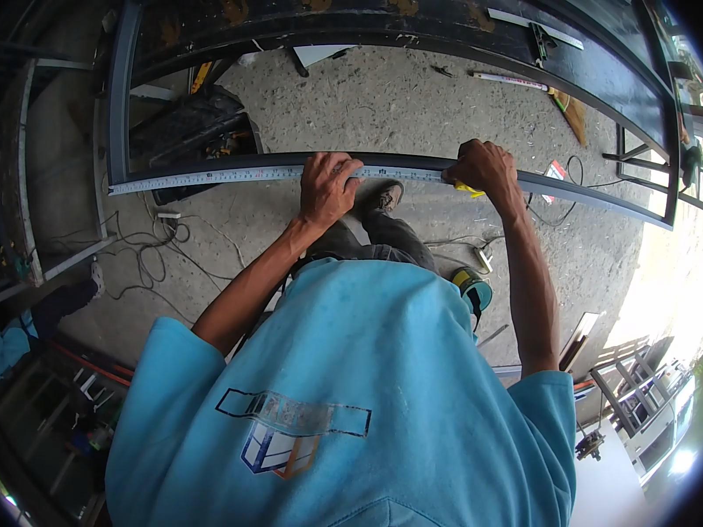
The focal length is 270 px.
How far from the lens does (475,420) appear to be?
0.190 meters

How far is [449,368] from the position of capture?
249 mm

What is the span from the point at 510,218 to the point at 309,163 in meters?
0.296

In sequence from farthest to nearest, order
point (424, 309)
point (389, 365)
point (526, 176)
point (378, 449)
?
point (526, 176), point (424, 309), point (389, 365), point (378, 449)

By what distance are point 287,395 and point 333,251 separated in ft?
1.078

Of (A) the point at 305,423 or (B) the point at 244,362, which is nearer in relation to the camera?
(A) the point at 305,423

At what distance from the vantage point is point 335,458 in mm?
144

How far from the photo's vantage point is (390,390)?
198mm

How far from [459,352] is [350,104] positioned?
1.135 metres

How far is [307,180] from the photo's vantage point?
15.20 inches

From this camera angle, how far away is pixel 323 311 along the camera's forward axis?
279 mm

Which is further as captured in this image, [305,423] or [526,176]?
[526,176]

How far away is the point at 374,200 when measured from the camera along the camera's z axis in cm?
115.6

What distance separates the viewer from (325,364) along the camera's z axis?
0.727 ft

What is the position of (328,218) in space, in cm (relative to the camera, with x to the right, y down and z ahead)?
(-3.5, -6.8, 40.3)

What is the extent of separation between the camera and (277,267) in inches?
14.87

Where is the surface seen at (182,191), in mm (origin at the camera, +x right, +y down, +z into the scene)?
(-805, -345, 1071)

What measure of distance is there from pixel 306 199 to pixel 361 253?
0.134m

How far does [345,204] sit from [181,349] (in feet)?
0.985

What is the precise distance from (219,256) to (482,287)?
1.322 meters

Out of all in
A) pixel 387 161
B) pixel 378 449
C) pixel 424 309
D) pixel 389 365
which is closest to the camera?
pixel 378 449

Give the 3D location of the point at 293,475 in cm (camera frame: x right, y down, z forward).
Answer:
(-3.5, 13.5, 12.9)
